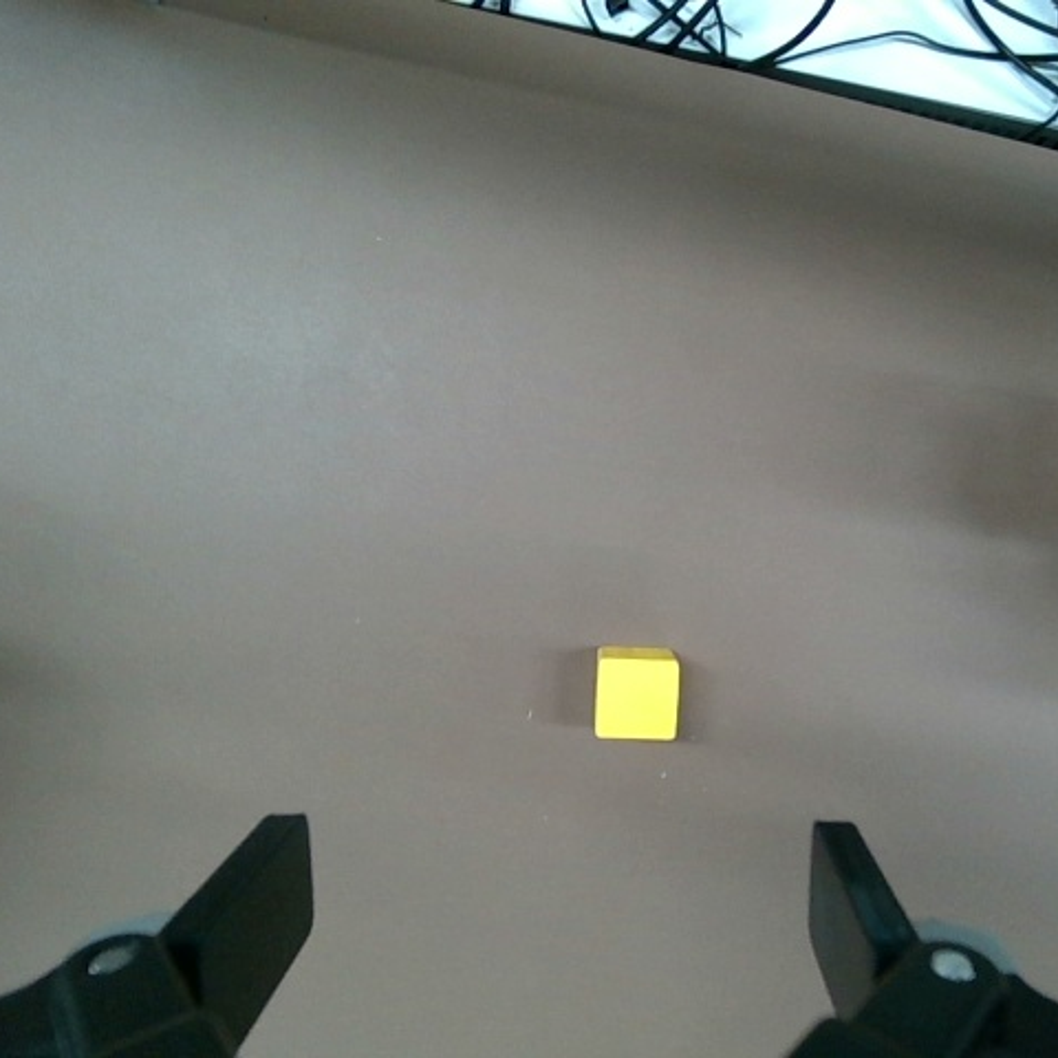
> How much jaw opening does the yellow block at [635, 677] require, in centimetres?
5.0 cm
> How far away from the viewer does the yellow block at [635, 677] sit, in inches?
20.6 in
